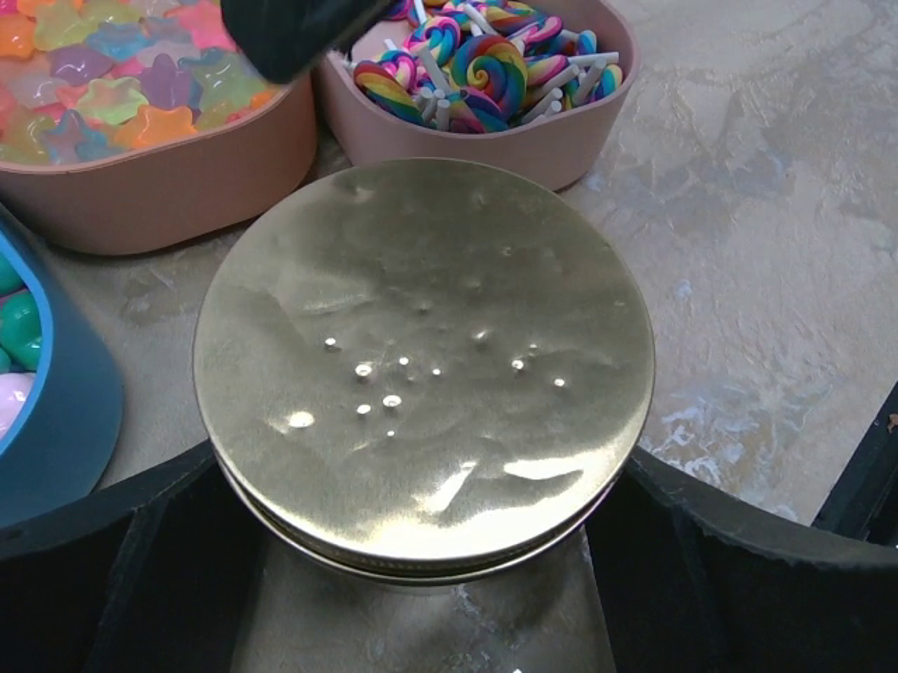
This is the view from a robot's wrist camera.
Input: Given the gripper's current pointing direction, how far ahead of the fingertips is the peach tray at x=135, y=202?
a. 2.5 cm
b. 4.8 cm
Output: b.
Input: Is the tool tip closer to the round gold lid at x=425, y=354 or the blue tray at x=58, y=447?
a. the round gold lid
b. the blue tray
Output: a.
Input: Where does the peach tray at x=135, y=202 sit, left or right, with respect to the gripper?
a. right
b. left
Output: b.
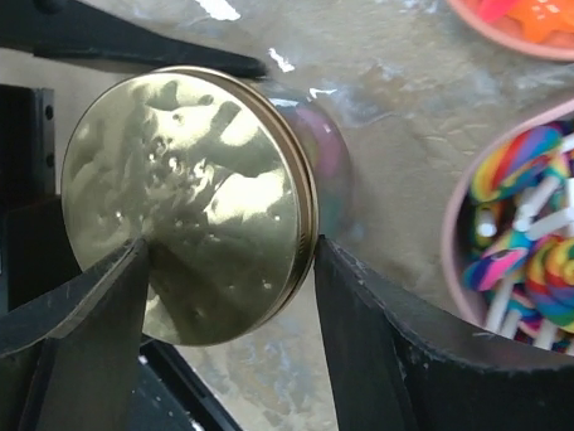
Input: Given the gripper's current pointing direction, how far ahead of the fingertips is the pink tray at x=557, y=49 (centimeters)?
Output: 1.5 cm.
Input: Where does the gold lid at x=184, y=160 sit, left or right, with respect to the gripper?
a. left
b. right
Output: a.
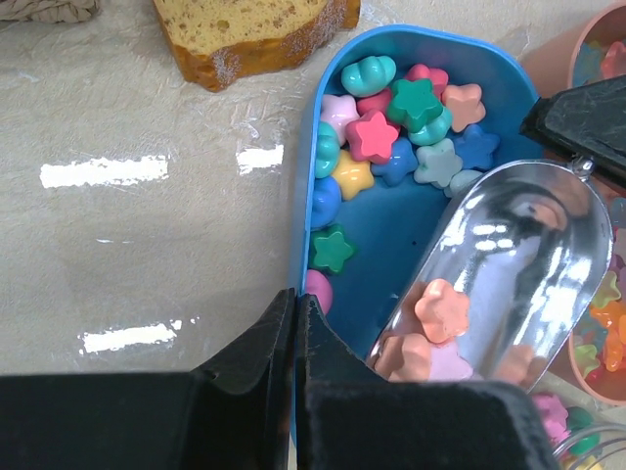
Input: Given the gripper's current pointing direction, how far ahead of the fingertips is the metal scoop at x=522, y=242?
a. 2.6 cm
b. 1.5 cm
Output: b.
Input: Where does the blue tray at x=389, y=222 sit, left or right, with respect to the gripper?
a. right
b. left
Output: a.
